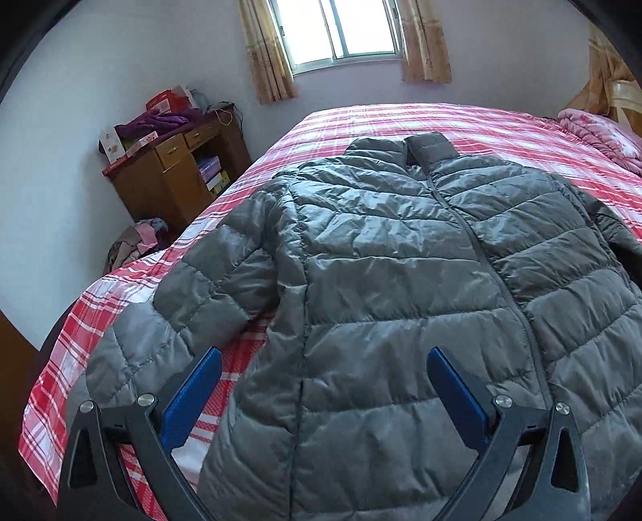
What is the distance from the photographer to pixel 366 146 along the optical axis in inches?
15.02

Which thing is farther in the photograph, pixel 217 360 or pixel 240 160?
pixel 240 160

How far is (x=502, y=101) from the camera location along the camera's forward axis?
1.275 m

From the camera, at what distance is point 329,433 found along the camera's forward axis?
0.374ft

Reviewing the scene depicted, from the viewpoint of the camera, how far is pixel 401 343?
14.0 centimetres

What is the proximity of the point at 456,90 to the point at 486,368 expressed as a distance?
2.222 metres

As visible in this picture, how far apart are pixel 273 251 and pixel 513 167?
0.363 metres

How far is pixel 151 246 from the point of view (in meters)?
1.233

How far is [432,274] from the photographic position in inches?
6.70

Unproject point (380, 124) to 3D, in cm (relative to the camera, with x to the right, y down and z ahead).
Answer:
(17.9, -48.0, 66.4)

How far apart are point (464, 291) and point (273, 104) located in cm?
223.1

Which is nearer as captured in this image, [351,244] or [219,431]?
[219,431]

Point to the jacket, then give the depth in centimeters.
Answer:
[401,280], 16.8 centimeters

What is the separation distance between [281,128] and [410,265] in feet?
7.198

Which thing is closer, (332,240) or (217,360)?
(217,360)

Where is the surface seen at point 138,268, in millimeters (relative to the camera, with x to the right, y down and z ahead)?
(-345, -14, 368)

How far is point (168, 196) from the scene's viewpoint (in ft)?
4.058

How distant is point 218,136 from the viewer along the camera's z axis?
1.638 metres
